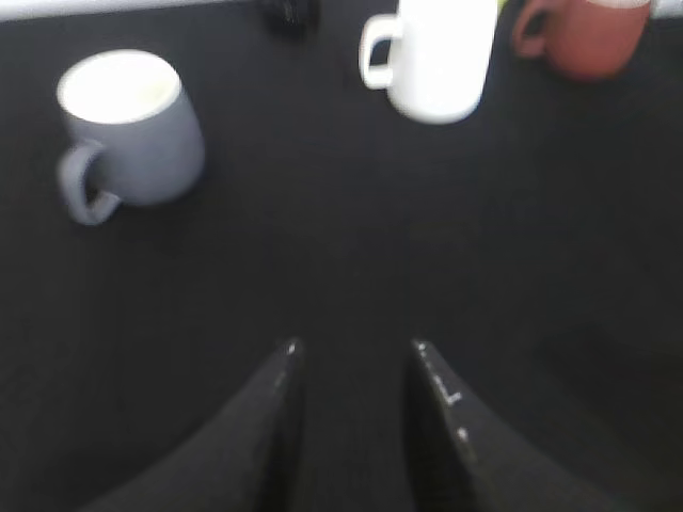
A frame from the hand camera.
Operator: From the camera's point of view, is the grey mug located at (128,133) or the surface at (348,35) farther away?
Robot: The surface at (348,35) is the more distant one.
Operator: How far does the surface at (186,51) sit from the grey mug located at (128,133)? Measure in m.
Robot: Close to 0.218 meters.
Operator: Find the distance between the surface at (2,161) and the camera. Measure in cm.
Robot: The depth is 41.2 centimeters.
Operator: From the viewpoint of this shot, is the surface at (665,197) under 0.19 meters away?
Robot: nope
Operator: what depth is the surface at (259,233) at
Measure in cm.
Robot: Its depth is about 36.9 centimeters.
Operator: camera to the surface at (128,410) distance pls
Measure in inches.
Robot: Somewhere near 11.3 inches.
